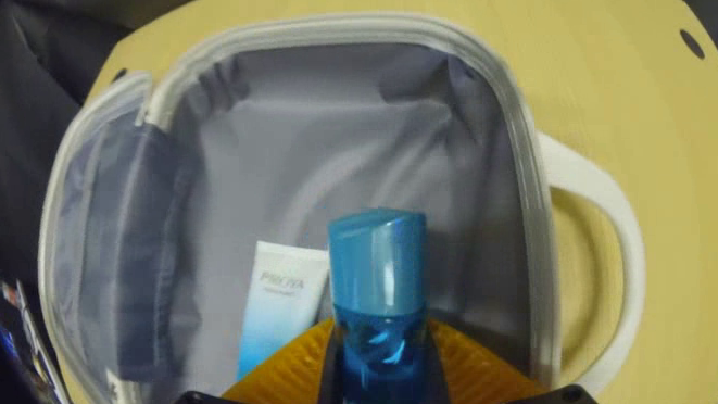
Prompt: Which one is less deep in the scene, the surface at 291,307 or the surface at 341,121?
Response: surface at 291,307

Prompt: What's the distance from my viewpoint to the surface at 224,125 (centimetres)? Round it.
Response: 24

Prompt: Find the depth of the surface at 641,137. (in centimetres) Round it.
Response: 21

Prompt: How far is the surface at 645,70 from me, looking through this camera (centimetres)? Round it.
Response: 23

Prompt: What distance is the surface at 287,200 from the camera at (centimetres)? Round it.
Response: 23

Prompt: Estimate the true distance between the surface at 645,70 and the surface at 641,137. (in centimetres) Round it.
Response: 11

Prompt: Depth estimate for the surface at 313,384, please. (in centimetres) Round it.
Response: 10

